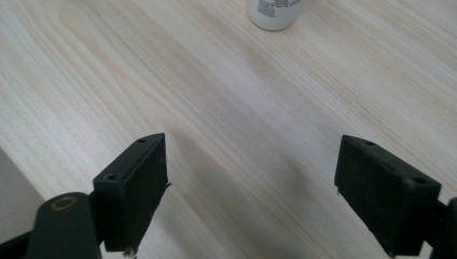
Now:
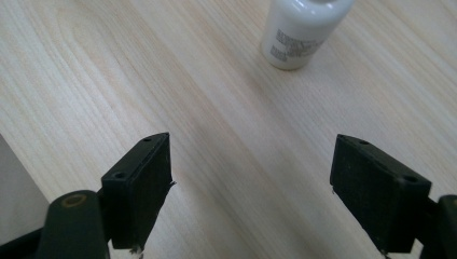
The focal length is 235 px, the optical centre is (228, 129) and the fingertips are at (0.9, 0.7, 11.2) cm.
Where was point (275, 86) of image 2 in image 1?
[267, 47]
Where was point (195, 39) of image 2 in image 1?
[183, 13]
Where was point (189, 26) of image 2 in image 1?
[176, 2]
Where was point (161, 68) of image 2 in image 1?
[152, 41]
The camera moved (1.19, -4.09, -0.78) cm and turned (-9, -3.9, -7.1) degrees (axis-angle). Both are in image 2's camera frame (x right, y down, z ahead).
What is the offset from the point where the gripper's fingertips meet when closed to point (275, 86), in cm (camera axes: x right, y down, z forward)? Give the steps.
Match in image 1: (267, 47)
Lens distortion: small
With the camera's turn undone = (267, 47) rotated by (9, 3.9, 7.1) degrees = (300, 8)
Parallax in y = 8 - 86 = -78 px
Pixels from centre = 8 - 129 = -121 px
Depth = (focal length × move down - pixels from centre × move ahead) / parallax = (235 × (-4.09) - (-121) × (-0.78)) / (-78) = (-961.15 - 94.38) / (-78) = -1055.53 / (-78) = 13.5 cm
Right of the camera = (x - centre x) × depth / focal length = (275 - 228) × 13.5 / 235 = 2.7 cm
Down from the camera = (y - centre y) × depth / focal length = (86 - 129) × 13.5 / 235 = -2.5 cm
From the fingertips = (right, down, depth) - fingertips = (2.7, -2.5, 13.5) - (0.9, 0.7, 11.2) = (1.8, -3.2, 2.3) cm
Between the fingers? no
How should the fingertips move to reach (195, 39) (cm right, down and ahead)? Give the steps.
Match in image 1: (183, 13)
Lens distortion: small
With the camera's turn undone = (183, 13) rotated by (9, 3.9, 7.1) degrees = (214, -40)
Parallax in y = -40 - 39 = -79 px
Pixels from centre = -40 - 129 = -169 px
Depth = (focal length × move down - pixels from centre × move ahead) / parallax = (235 × (-4.09) - (-169) × (-0.78)) / (-79) = (-961.15 - 131.82) / (-79) = -1092.97 / (-79) = 13.8 cm
Right of the camera = (x - centre x) × depth / focal length = (195 - 228) × 13.8 / 235 = -1.9 cm
Down from the camera = (y - centre y) × depth / focal length = (39 - 129) × 13.8 / 235 = -5.3 cm
From the fingertips = (right, down, depth) - fingertips = (-1.9, -5.3, 13.8) - (0.9, 0.7, 11.2) = (-2.8, -6.0, 2.6) cm
Between the fingers? no
